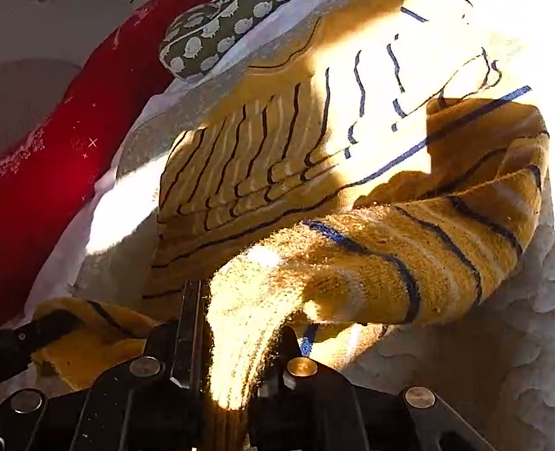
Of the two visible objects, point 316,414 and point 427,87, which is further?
point 427,87

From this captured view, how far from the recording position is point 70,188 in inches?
30.68

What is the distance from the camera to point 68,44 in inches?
69.36

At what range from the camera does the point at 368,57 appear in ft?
1.096

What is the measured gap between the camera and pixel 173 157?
0.489 meters

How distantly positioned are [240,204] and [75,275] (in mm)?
420

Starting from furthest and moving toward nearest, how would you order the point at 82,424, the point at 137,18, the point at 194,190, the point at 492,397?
1. the point at 137,18
2. the point at 194,190
3. the point at 492,397
4. the point at 82,424

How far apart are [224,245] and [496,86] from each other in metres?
0.265

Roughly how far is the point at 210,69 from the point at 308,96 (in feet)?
1.344

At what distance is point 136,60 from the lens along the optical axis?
0.844 meters

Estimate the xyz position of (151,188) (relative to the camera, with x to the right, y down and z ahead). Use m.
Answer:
(-0.195, -0.056, 0.575)

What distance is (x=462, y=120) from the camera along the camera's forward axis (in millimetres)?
227

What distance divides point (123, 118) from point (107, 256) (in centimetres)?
40.3

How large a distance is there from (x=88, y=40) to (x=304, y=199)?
7.197 feet

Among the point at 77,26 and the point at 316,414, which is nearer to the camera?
the point at 316,414

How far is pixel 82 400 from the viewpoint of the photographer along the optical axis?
69 mm

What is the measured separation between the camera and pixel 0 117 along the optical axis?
139.3 cm

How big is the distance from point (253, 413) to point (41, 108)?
6.503 feet

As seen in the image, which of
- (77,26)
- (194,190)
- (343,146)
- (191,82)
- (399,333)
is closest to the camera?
(399,333)

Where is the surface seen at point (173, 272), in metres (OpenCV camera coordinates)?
(-0.109, 0.050, 0.396)

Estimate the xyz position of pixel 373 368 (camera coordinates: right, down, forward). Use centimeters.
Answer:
(5.5, 7.9, 20.1)

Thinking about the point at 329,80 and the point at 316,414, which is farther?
the point at 329,80

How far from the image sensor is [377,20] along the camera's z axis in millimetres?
344
